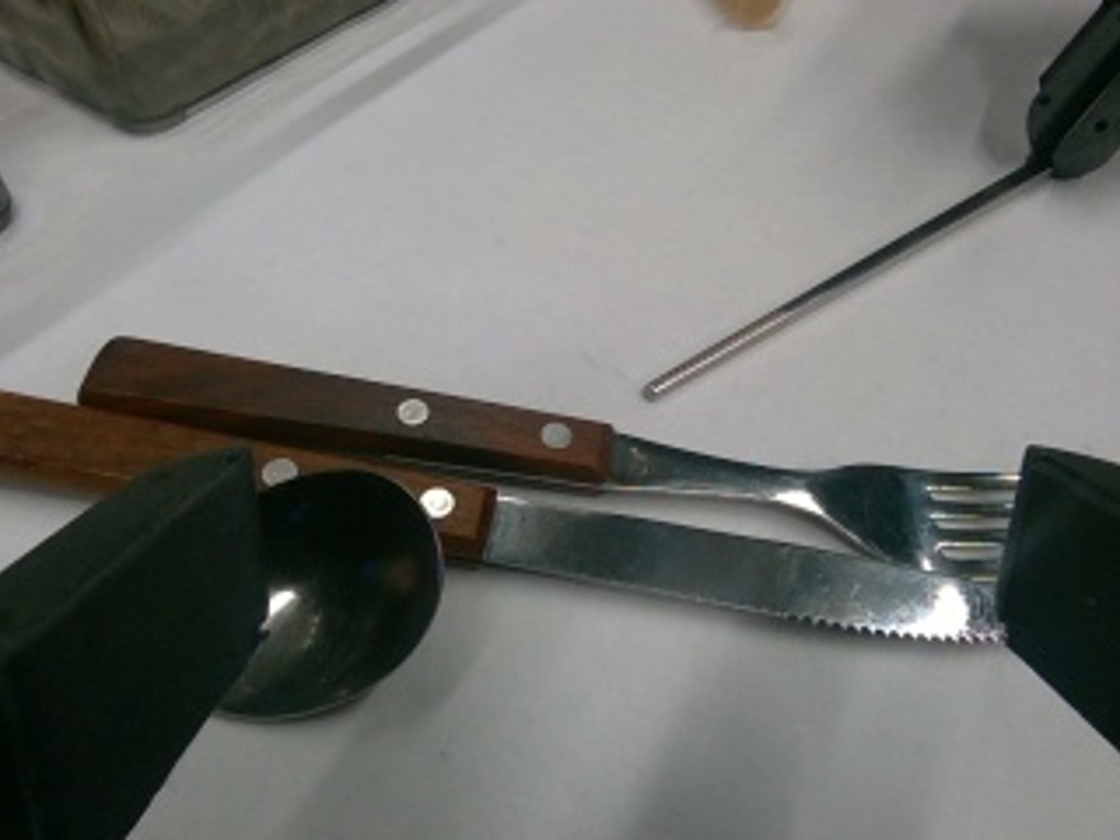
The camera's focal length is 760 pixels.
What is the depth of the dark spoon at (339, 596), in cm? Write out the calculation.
Real size ~ 3.6 cm
Edge pixels: (316, 717), (364, 473)
Apparent size = sqrt((364 - 316)**2 + (717 - 473)**2) = 249 px
Depth = focal length * real size / apparent size = 760 * 3.6 / 249 = 11.0 cm
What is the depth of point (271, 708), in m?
0.110
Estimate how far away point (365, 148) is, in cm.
20.1
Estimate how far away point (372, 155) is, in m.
0.200
